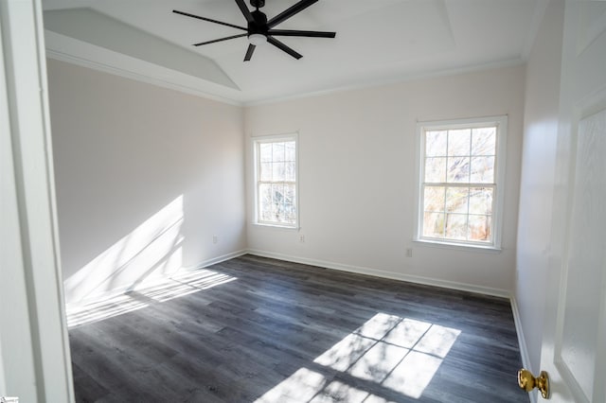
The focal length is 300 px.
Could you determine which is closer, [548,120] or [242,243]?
[548,120]

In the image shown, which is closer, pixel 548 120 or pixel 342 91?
pixel 548 120

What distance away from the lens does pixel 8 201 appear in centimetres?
42

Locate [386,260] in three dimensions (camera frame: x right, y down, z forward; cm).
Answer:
(122, 86, 430)

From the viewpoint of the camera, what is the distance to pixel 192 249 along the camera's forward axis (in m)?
4.68

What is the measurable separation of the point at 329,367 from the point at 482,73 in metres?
3.67

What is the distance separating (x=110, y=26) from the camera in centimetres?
303

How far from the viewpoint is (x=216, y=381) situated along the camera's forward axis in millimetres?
2156

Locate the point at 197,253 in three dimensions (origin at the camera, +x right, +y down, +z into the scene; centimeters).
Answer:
(-170, 83, 476)

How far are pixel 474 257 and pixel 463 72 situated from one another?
231 cm

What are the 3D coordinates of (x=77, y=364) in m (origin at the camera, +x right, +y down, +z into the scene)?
(-1.79, 1.30, 2.35)

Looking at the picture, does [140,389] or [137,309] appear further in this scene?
[137,309]

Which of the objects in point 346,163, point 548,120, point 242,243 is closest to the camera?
point 548,120

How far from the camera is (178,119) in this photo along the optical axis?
4.34 m

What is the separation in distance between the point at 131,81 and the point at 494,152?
4628 millimetres

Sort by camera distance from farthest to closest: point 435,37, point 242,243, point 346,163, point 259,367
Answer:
point 242,243 → point 346,163 → point 435,37 → point 259,367

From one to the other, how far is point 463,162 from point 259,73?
3.00 metres

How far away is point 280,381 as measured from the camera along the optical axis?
7.05 feet

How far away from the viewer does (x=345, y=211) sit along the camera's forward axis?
181 inches

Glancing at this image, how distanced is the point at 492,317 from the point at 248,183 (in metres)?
4.22

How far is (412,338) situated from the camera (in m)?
2.72

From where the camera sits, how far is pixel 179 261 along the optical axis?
4.49 metres

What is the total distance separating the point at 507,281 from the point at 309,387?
9.40ft
